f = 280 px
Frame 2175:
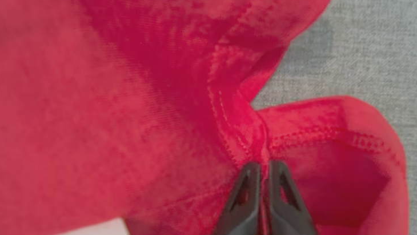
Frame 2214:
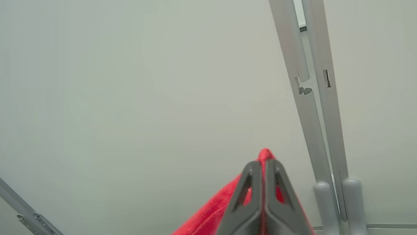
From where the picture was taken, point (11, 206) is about 100 centimetres away.
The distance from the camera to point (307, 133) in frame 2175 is 10 centimetres.
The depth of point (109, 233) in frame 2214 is 100 centimetres.
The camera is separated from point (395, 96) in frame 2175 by 10 centimetres.
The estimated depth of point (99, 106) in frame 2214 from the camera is 71 centimetres.
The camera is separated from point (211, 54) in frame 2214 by 56 centimetres.
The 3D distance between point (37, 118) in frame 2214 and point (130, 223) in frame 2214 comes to 41 centimetres.
